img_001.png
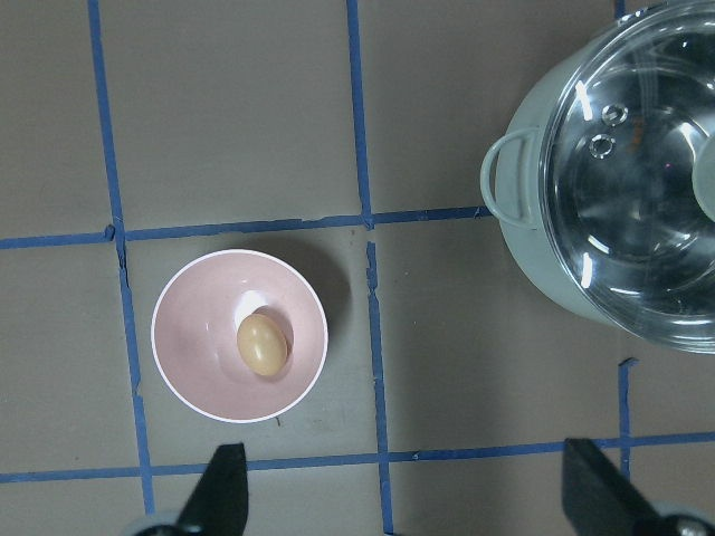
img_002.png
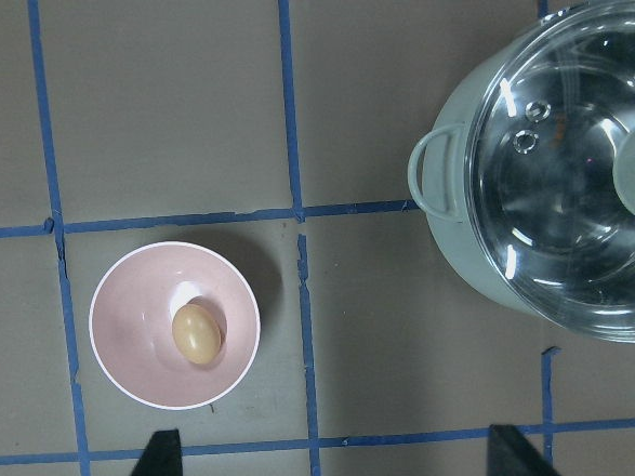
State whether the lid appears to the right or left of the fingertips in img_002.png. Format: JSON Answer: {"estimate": "right"}
